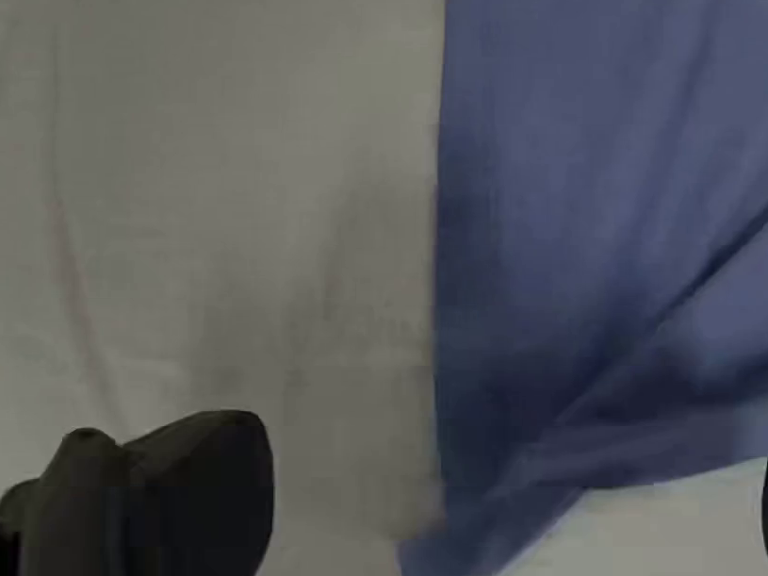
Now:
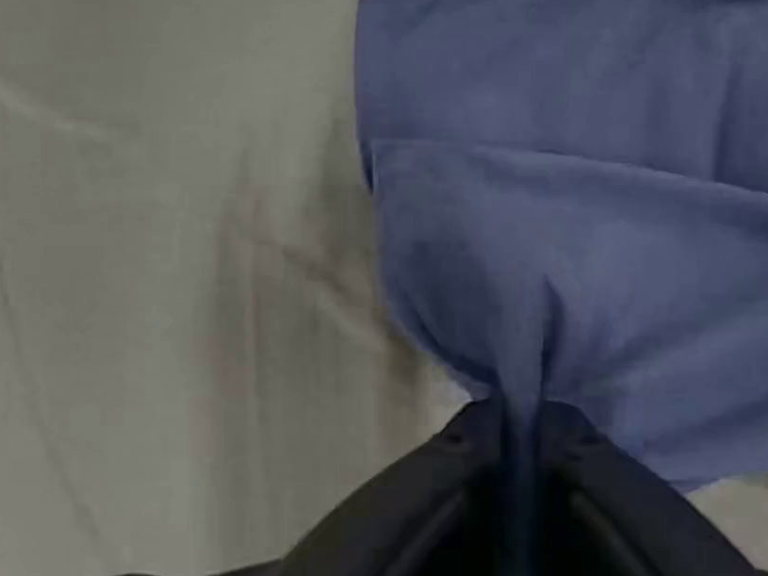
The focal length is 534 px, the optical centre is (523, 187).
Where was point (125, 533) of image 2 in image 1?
[109, 309]
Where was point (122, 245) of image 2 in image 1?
[188, 31]
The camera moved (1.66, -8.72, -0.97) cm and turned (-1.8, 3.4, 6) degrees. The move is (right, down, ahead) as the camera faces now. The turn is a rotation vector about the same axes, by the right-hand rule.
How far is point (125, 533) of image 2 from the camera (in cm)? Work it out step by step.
In image 1: (109, 309)
Lens distortion: too large to triangulate
Estimated depth ≈ 14.5 cm
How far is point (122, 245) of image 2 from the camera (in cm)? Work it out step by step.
In image 1: (188, 31)
Lens distortion: too large to triangulate
Estimated depth ≈ 20.4 cm
